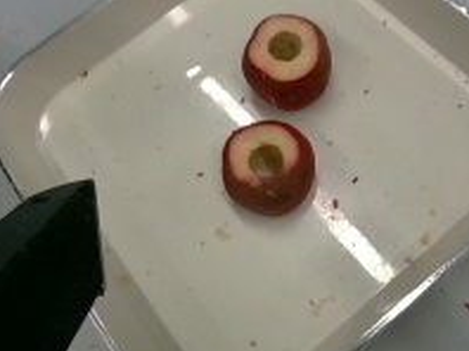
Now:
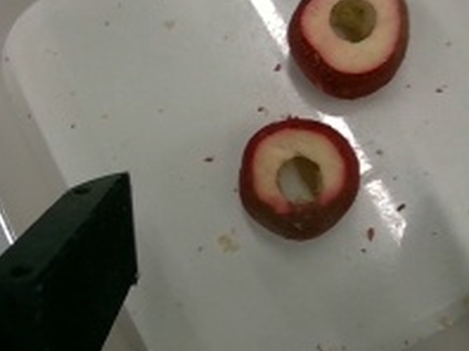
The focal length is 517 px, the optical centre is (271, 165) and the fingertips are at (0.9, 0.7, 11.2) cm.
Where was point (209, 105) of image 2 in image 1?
[195, 137]
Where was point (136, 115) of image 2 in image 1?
[140, 155]
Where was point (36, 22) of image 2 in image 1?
[60, 107]
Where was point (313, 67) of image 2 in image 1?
[264, 85]
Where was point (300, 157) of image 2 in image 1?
[263, 147]
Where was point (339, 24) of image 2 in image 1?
[278, 55]
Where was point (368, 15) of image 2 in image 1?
[296, 44]
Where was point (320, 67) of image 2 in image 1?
[268, 82]
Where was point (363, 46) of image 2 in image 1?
[296, 61]
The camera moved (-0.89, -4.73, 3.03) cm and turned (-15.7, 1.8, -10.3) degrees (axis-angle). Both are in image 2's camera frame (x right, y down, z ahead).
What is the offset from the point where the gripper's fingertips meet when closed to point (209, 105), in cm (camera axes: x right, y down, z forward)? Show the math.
Same point in image 1: (195, 137)
Lens distortion: small
With the camera's turn undone = (195, 137) rotated by (15.7, -1.8, 10.3) degrees = (193, -27)
Shift in y = -27 − 105 = -132 px
Pixels from centre = -27 − 165 = -192 px
Depth = (focal length × move down − pixels from centre × move ahead) ÷ shift = (517 × (-4.73) − (-192) × 3.03) ÷ (-132) = (-2445.41 − (-581.76)) ÷ (-132) = -1863.65 ÷ (-132) = 14.1 cm
Right of the camera = (x − centre x) × depth ÷ focal length = (209 − 271) × 14.1 ÷ 517 = -1.7 cm
Down from the camera = (y − centre y) × depth ÷ focal length = (105 − 165) × 14.1 ÷ 517 = -1.6 cm
From the fingertips = (right, down, depth) − fingertips = (-1.7, -1.6, 14.1) − (0.9, 0.7, 11.2) = (-2.6, -2.3, 2.9) cm
Would the fingertips close on that exact spot? no
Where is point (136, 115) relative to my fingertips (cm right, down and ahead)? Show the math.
Same point in image 1: (140, 155)
Lens distortion: small
With the camera's turn undone = (140, 155) rotated by (15.7, -1.8, 10.3) degrees = (133, -18)
Shift in y = -18 − 115 = -133 px
Pixels from centre = -18 − 165 = -183 px
Depth = (focal length × move down − pixels from centre × move ahead) ÷ shift = (517 × (-4.73) − (-183) × 3.03) ÷ (-133) = (-2445.41 − (-554.49)) ÷ (-133) = -1890.92 ÷ (-133) = 14.2 cm
Right of the camera = (x − centre x) × depth ÷ focal length = (136 − 271) × 14.2 ÷ 517 = -3.7 cm
Down from the camera = (y − centre y) × depth ÷ focal length = (115 − 165) × 14.2 ÷ 517 = -1.4 cm
From the fingertips = (right, down, depth) − fingertips = (-3.7, -1.4, 14.2) − (0.9, 0.7, 11.2) = (-4.6, -2.1, 3.0) cm
Would the fingertips close on that exact spot? no
